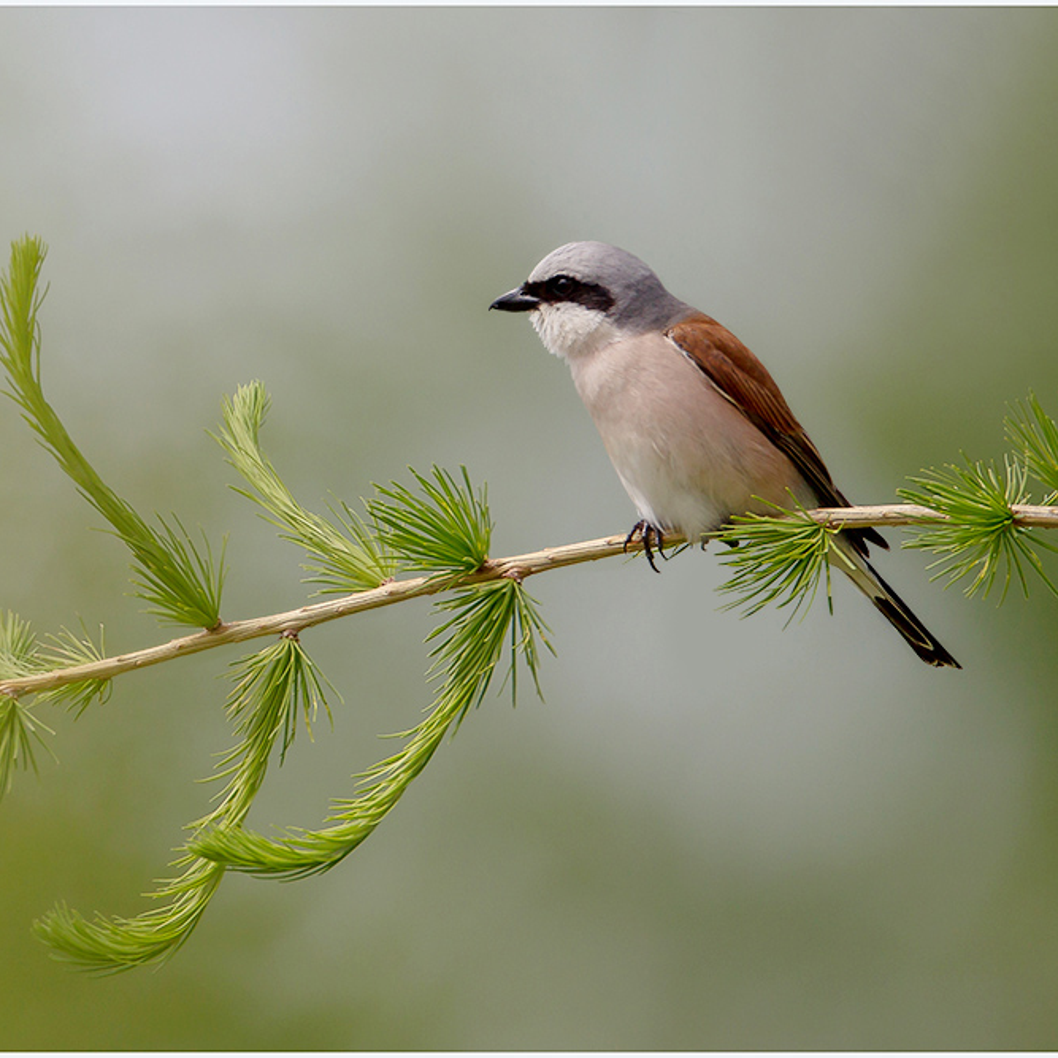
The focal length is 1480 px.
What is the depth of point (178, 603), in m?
0.324
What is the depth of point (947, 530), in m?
0.323
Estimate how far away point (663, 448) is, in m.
0.456
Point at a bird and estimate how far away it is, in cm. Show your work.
Position in the image: (687, 414)
Opposite edges: (538, 265), (957, 665)
Size in the image = sqrt((957 - 538)**2 + (665 - 265)**2) = 579 px
Physical size ~ 18.3 cm
Distance from the camera = focal length * physical size / size in the image = 1480 * 18.3 / 579 = 46.8 cm
